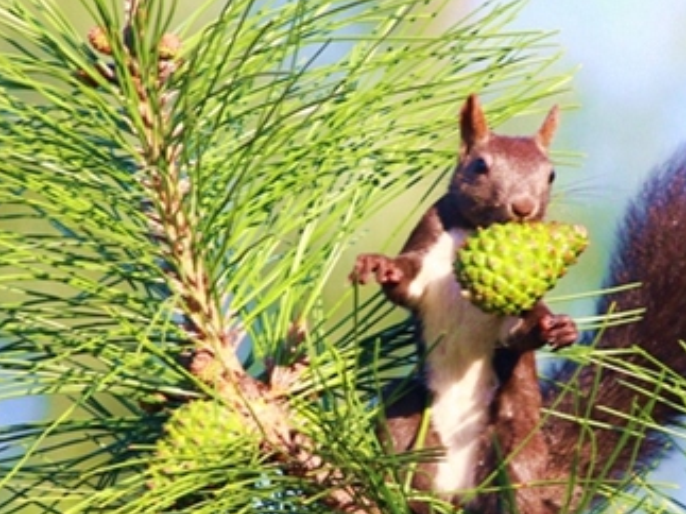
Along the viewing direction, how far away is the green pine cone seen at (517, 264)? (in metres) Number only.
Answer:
0.997
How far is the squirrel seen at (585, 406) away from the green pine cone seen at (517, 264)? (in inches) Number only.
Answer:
10.9
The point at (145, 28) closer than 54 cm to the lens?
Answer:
No
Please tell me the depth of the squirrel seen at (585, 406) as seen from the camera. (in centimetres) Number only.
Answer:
126.7
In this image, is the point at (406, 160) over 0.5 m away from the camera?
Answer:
Yes
